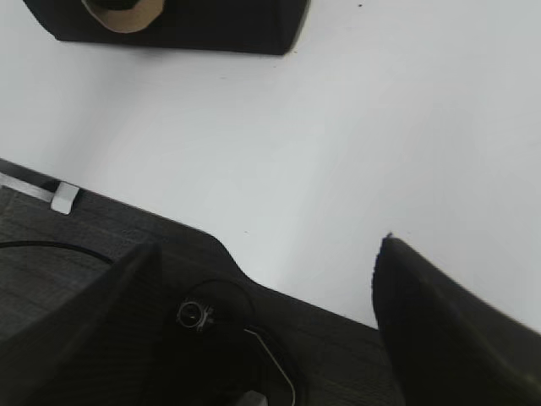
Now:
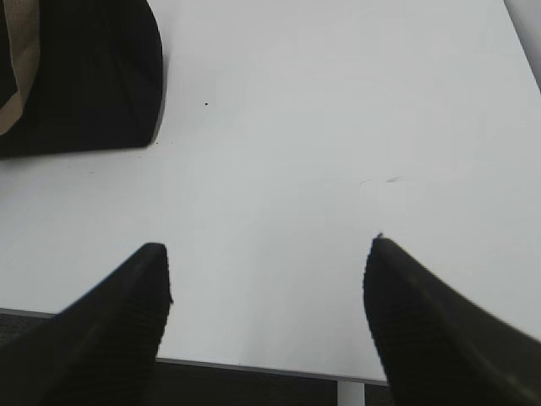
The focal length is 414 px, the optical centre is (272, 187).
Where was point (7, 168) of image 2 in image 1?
[144, 58]
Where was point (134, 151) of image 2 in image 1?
[270, 59]
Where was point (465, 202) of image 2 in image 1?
out of view
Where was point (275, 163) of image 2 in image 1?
[429, 100]
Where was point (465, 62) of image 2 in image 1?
out of view
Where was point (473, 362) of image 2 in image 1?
on the gripper
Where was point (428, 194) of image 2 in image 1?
out of view
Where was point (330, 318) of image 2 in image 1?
hidden
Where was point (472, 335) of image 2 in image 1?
on the gripper
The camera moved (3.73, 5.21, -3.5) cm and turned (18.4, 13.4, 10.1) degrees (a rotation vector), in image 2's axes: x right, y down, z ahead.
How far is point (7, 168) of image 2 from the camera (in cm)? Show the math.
Match in image 1: (144, 58)
Lens distortion: small
Corrected for the turn = (144, 58) rotated by (-18.4, -13.4, -10.1) degrees = (24, 223)
Disparity in y = 223 − 168 = 55 px
Pixels from centre = 223 − 187 = 36 px
Depth = (focal length × move down − pixels from centre × move ahead) ÷ disparity = (414 × 5.21 − 36 × (-3.5)) ÷ 55 = (2156.94 − (-126)) ÷ 55 = 2282.94 ÷ 55 = 41.5 cm
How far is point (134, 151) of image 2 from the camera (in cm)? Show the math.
Match in image 1: (270, 59)
Lens distortion: small
Corrected for the turn = (270, 59) rotated by (-18.4, -13.4, -10.1) degrees = (162, 205)
Disparity in y = 205 − 151 = 54 px
Pixels from centre = 205 − 187 = 18 px
Depth = (focal length × move down − pixels from centre × move ahead) ÷ disparity = (414 × 5.21 − 18 × (-3.5)) ÷ 54 = (2156.94 − (-63)) ÷ 54 = 2219.94 ÷ 54 = 41.1 cm
